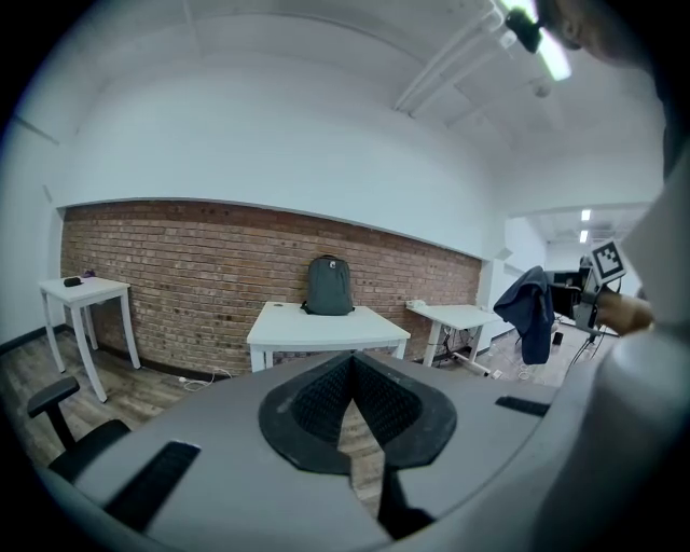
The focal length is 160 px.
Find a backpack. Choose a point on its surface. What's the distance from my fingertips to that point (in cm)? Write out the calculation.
Where the fingertips would meet: at (357, 348), depth ~ 11.0 cm
Backpack: at (329, 286), depth ~ 101.4 cm
Ahead = object depth - fingertip depth = 101.4 - 11.0 = 90.4 cm
Right of the fingertips ~ -11.8 cm
Down from the fingertips ~ 2.6 cm
Total distance = sqrt(ahead**2 + right**2 + down**2) = sqrt(90.4**2 + (-11.8)**2 + 2.6**2) = 91.2 cm
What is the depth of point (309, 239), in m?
1.191
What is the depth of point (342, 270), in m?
1.139
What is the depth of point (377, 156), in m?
1.140
